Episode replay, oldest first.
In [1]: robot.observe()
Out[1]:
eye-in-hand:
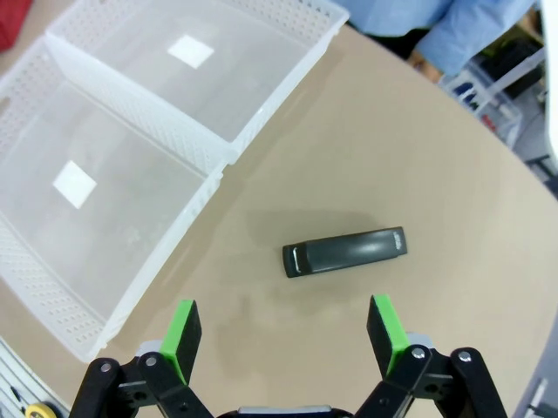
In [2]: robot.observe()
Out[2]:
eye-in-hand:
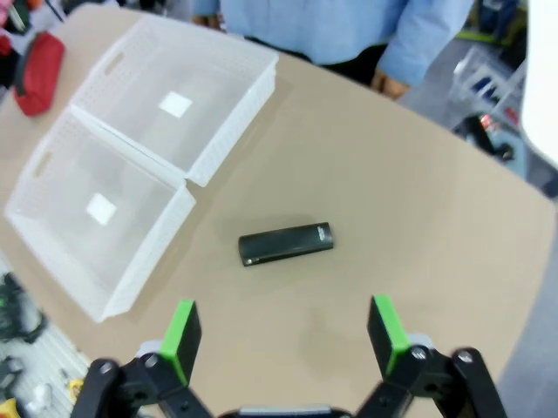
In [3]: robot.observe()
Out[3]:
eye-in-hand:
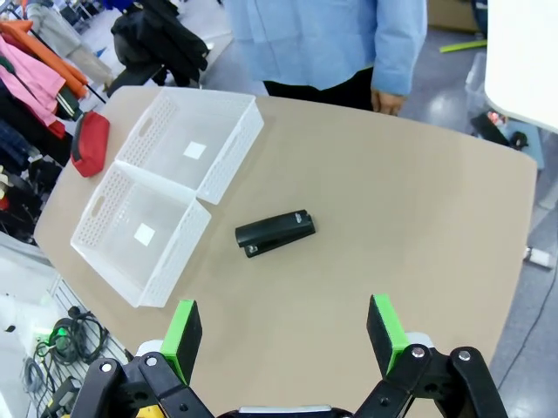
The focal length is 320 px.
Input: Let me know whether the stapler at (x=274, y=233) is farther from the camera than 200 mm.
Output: Yes.
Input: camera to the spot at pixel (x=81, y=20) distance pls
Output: Roughly 3921 mm.
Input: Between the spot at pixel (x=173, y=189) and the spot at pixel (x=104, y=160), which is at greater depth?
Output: The spot at pixel (x=104, y=160).
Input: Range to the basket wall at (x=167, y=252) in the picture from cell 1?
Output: Roughly 236 mm.
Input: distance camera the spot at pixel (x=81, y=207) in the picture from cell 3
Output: Roughly 753 mm.
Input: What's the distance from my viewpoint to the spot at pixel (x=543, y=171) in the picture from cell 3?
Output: Roughly 1063 mm.
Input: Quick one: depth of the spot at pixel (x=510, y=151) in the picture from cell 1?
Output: Roughly 377 mm.
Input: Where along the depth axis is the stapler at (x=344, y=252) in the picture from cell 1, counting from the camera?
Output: Roughly 266 mm.
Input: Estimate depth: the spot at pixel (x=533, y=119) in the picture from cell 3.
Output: Roughly 423 mm.
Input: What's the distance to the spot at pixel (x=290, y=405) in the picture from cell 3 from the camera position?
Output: Roughly 396 mm.
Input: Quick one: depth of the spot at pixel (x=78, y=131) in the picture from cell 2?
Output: Roughly 461 mm.
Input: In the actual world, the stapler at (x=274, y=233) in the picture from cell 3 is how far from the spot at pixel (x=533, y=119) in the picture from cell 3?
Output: Roughly 513 mm.
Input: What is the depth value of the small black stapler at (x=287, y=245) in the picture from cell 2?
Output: Roughly 365 mm.
